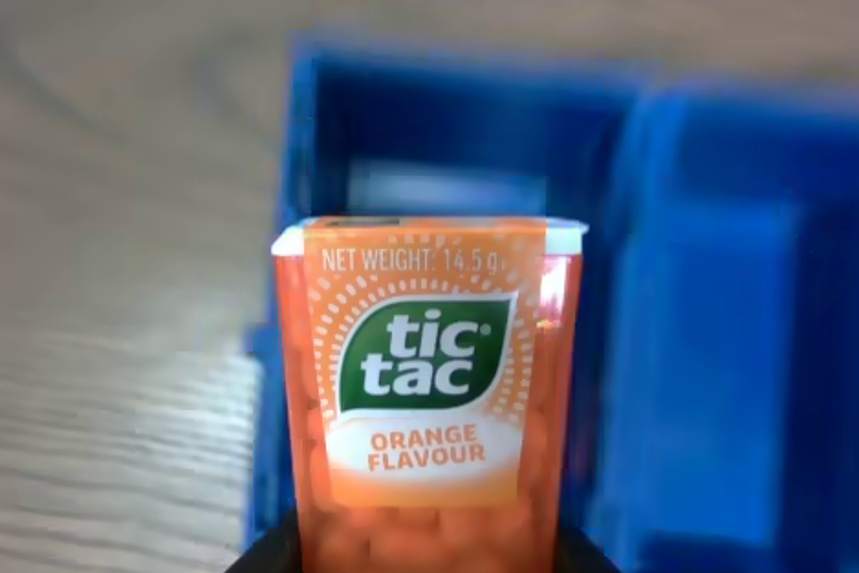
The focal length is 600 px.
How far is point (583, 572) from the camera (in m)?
0.07
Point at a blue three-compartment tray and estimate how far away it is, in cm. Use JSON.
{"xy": [788, 482], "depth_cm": 23.3}
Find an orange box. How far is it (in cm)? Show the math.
Location: (425, 301)
Endpoints: (292, 434), (563, 434)
Size in pixels = 563 - 292 = 271 px
Physical size ≈ 3.4 cm
Depth = focal length * physical size / size in pixels = 600 * 3.4 / 271 = 7.5 cm
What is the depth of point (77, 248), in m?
0.24
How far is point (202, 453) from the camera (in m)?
0.23
